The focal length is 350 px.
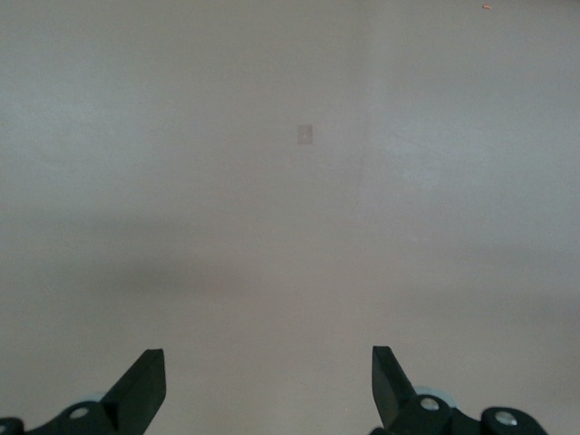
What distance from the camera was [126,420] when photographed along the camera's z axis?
11.7 cm

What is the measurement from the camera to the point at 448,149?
55.9cm

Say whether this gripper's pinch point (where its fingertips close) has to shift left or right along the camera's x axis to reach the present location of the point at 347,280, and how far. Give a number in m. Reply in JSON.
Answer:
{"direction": "right", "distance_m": 0.101}

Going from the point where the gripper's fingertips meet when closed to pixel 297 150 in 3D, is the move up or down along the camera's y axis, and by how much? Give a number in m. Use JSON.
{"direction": "up", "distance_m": 0.172}

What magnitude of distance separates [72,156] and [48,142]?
40 millimetres

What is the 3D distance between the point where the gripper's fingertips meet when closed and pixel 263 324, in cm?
43.8

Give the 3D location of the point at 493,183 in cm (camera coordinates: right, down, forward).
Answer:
(32.8, -6.2, 57.1)

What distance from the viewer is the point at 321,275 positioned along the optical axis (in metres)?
0.579

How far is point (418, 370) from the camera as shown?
2.003 ft

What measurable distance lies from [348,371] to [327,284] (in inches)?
6.37

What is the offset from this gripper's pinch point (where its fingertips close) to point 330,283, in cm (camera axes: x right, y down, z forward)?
(7.2, 4.0, 41.7)

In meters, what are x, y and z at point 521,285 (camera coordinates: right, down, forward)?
(0.393, 0.109, 0.598)

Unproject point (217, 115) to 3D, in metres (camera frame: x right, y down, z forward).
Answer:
(-0.114, -0.162, 0.536)

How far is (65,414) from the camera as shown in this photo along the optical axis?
0.342 feet

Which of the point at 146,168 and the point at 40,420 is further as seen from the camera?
the point at 40,420

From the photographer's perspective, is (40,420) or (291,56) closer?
(291,56)

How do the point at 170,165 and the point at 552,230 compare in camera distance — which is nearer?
the point at 170,165

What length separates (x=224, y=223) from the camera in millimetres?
559

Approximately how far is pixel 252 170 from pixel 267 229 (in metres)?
0.096

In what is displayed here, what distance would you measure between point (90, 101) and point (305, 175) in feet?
1.128

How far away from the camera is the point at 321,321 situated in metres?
0.590

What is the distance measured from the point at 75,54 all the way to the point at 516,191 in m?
0.719

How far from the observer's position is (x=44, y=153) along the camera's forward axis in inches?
20.90

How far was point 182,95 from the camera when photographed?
0.529 meters

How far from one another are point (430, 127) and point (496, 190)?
15.4 cm
